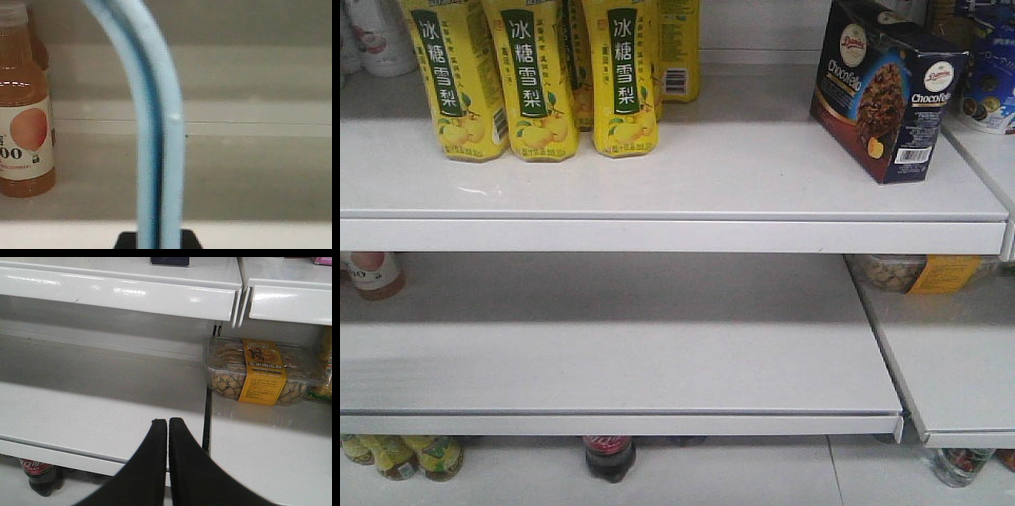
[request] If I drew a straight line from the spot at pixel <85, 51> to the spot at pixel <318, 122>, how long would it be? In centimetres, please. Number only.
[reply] 33.0
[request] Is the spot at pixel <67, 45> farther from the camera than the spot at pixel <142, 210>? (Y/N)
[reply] Y
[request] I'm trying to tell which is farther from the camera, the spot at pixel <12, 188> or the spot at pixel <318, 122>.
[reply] spot at pixel <318, 122>
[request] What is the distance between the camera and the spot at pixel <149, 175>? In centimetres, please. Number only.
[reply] 9.7
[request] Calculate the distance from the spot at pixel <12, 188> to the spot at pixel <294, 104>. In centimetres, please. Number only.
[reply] 38.2
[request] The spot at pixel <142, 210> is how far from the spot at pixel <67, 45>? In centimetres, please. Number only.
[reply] 53.5
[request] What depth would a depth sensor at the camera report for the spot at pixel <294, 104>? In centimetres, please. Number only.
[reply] 65.2
